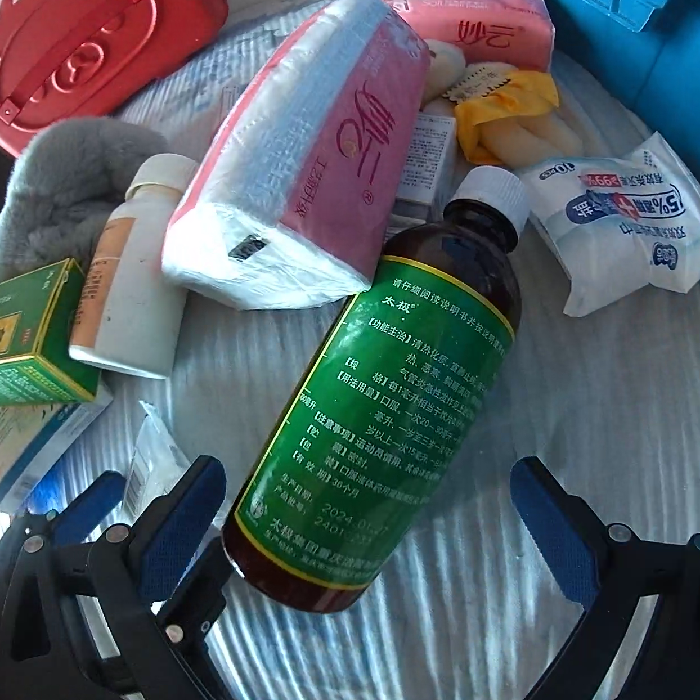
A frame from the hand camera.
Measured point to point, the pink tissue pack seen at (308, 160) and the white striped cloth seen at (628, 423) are 0.139 m apart.
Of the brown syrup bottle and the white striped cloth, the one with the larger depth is the white striped cloth.
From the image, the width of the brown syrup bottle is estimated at 0.045 m.
